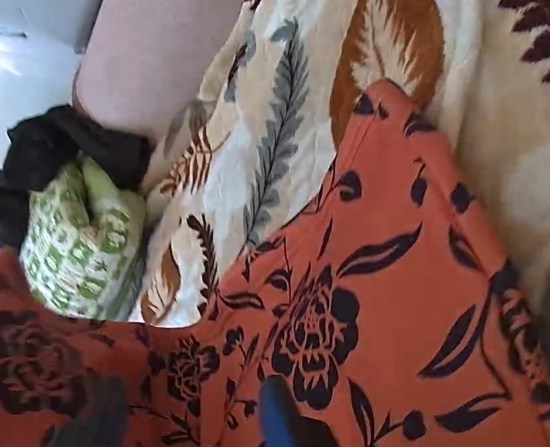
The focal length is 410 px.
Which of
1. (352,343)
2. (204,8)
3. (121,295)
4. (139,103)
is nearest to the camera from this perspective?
(352,343)

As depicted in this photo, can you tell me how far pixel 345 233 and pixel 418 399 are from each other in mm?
92

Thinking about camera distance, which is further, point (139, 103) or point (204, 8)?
point (139, 103)

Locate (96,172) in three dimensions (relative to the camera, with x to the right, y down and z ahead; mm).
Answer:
(-296, -92, 638)

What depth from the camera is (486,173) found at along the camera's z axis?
0.178 meters

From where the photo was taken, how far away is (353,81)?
0.935 ft

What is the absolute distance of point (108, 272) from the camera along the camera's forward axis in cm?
56.1

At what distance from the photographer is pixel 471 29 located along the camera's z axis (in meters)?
0.186

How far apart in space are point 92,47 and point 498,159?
608 millimetres

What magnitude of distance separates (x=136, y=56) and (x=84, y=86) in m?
0.138

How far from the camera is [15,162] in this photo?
61.4cm

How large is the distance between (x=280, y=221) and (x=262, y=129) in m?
0.107

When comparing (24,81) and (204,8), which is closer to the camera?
(204,8)

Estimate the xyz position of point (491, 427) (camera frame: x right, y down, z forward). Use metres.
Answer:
(0.077, 0.063, 0.111)

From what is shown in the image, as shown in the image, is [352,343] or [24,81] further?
[24,81]

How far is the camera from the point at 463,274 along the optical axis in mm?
144

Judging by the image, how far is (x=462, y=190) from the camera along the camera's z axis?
0.156 metres

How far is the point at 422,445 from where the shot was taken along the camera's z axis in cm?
12.7

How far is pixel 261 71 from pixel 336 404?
344 mm

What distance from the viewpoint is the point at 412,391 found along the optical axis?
14.3cm

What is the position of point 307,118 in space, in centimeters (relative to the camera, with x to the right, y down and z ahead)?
(2.9, -8.6, 32.7)

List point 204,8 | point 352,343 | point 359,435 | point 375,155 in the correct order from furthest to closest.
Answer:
point 204,8, point 375,155, point 352,343, point 359,435

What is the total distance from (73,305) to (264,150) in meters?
0.414
